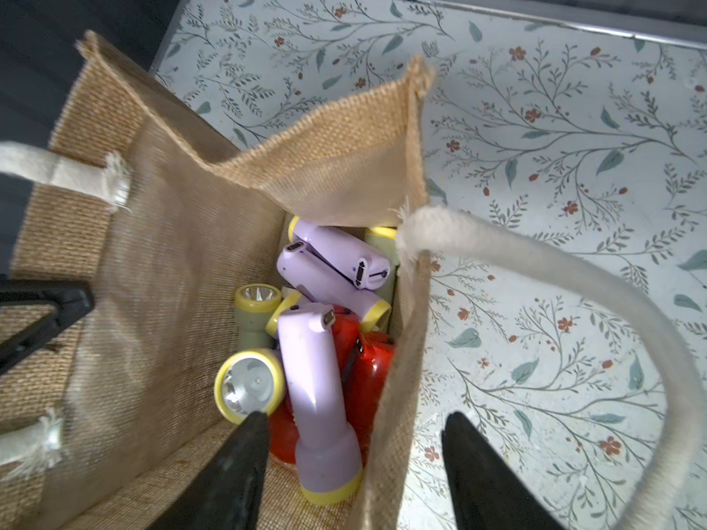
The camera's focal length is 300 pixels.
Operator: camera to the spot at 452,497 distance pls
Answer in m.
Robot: It's 0.09 m away.
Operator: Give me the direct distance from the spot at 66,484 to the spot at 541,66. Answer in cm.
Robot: It's about 52 cm.
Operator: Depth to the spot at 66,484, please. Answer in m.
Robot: That's 0.17 m.
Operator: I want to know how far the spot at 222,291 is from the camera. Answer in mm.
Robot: Maybe 274 mm.
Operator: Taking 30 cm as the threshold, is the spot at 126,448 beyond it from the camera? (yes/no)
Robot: No
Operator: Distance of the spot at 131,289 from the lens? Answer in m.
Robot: Close to 0.18 m.
